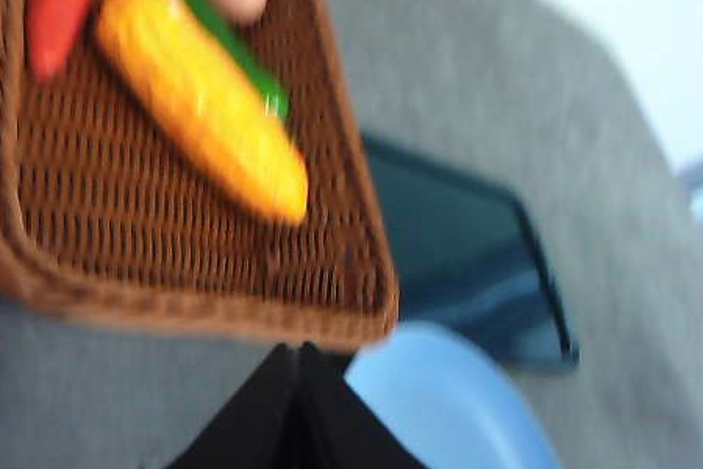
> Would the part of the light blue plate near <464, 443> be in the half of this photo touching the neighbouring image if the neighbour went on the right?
yes
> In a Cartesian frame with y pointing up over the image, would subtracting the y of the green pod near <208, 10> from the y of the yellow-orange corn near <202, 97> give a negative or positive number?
negative
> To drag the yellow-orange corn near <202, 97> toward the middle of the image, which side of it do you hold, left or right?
right
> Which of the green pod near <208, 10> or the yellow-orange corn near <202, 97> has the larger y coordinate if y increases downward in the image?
the yellow-orange corn
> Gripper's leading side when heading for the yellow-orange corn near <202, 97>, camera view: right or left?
left
